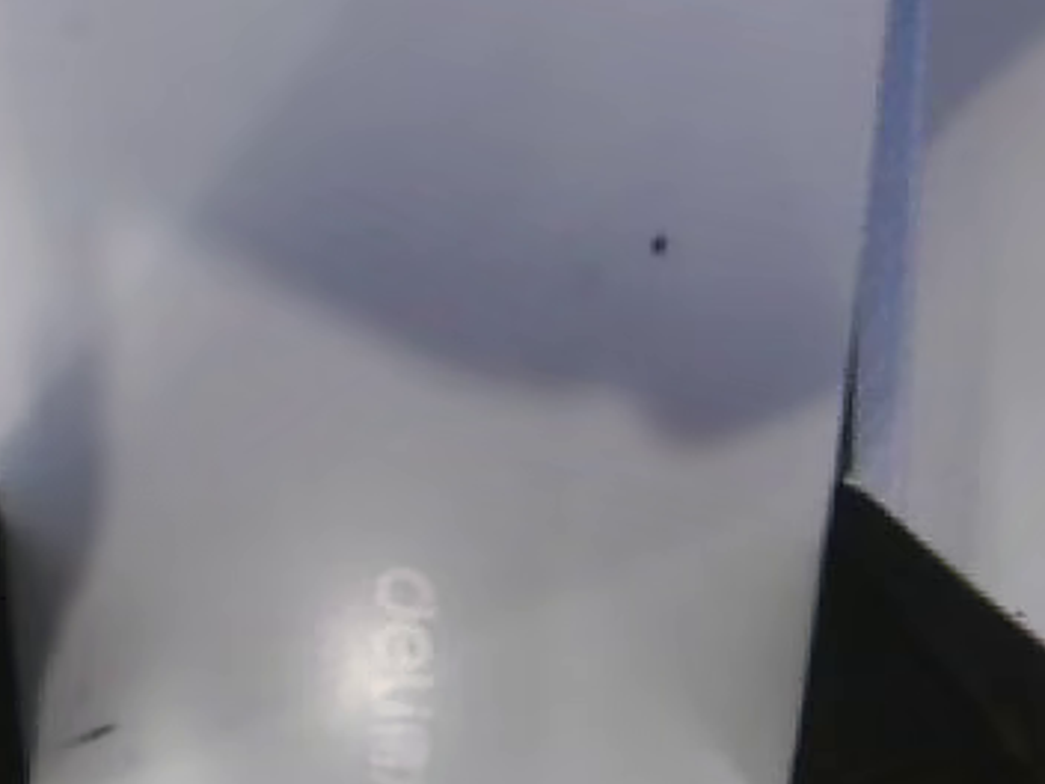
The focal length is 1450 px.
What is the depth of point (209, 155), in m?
0.099
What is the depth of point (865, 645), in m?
0.095
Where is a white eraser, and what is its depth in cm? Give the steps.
Pixel: (411, 203)
Edges: (1, 384), (838, 384)
Size in pixels = 838 - 1 = 837 px
Physical size ≈ 5.9 cm
Depth = focal length * physical size / size in pixels = 1450 * 5.9 / 837 = 10.2 cm
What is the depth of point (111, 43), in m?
0.097
